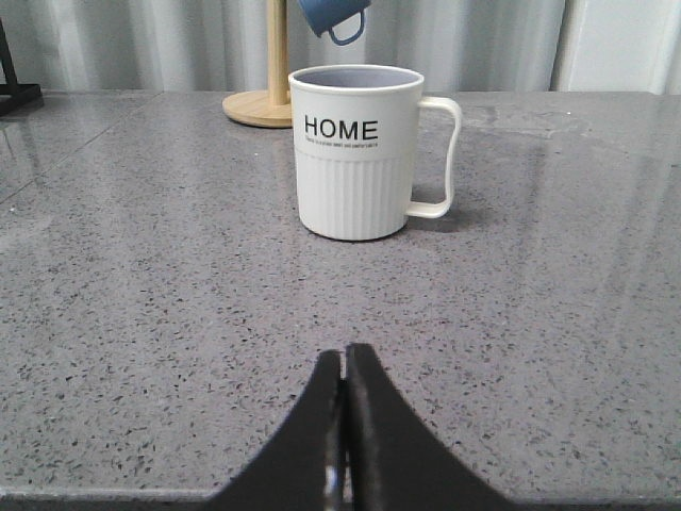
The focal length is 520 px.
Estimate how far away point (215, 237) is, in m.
0.344
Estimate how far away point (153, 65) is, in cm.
75.3
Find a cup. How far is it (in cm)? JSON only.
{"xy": [355, 112], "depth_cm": 29.6}
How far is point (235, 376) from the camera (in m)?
0.228
